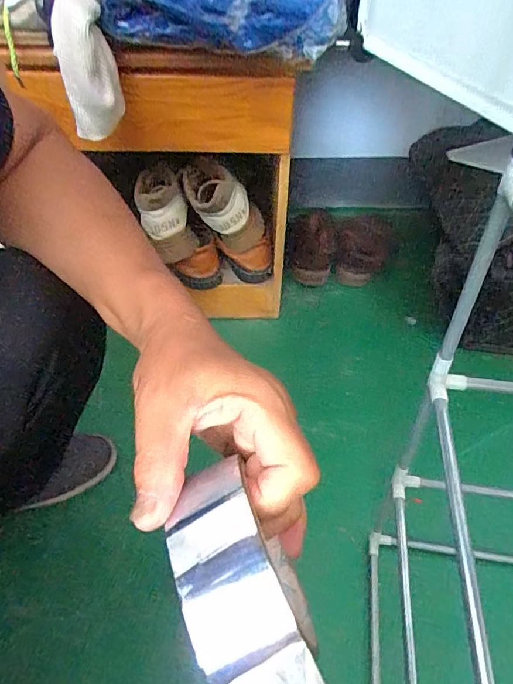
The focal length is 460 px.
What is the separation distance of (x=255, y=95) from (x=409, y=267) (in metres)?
0.536

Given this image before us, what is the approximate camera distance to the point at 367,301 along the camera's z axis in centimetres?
100.9

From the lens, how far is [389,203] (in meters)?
1.238

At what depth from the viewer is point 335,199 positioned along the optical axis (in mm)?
1313

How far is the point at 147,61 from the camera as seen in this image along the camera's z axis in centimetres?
61.5

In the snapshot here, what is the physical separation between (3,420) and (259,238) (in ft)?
1.693

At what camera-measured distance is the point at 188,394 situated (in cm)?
23.3

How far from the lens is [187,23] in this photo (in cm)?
50.1

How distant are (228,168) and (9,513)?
2.063ft

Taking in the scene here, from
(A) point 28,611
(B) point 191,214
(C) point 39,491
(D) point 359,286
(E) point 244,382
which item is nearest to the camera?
(E) point 244,382

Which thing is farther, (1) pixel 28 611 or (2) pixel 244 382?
(1) pixel 28 611

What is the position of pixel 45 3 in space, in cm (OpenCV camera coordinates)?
(-24.6, -39.4, 53.7)

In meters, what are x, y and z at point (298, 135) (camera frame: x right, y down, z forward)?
(0.104, -0.504, 1.125)

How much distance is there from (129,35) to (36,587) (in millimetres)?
692

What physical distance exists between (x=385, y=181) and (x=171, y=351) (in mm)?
1102

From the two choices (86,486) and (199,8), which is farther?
(86,486)

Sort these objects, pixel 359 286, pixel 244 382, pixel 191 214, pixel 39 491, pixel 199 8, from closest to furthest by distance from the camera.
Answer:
1. pixel 244 382
2. pixel 199 8
3. pixel 39 491
4. pixel 191 214
5. pixel 359 286

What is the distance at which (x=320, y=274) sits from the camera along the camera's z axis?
104.0cm

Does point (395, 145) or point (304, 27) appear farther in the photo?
point (395, 145)

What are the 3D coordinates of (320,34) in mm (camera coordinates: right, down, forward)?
(75, -360, 539)

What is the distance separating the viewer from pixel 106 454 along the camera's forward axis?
2.234 ft

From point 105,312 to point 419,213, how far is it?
1.107m

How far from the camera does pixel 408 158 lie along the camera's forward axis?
3.683 ft
